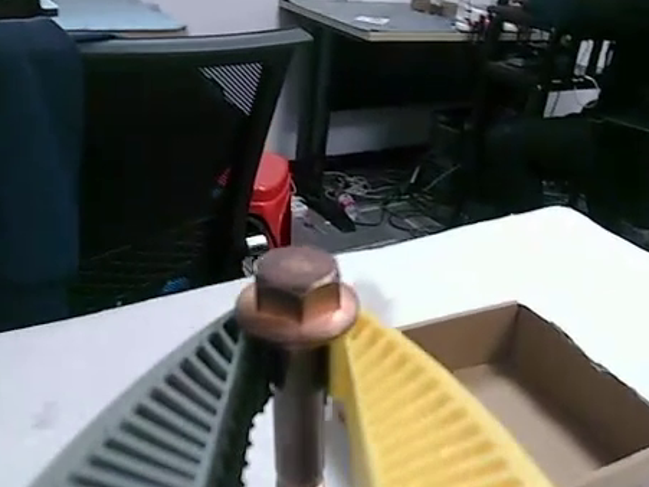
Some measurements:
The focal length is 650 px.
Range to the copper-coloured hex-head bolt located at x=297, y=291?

0.11 m.

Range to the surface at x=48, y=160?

0.49 m.

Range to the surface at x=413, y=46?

2.37 m.

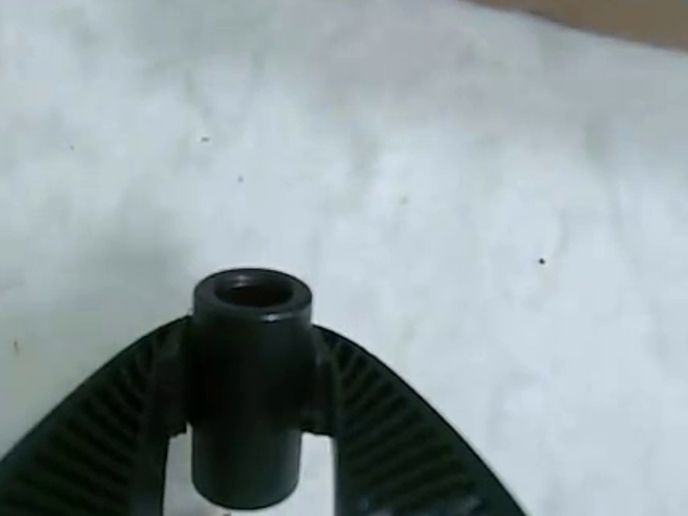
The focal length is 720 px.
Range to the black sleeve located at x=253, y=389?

0.11 m.

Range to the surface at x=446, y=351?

0.15 m.

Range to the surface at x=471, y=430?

0.15 m.

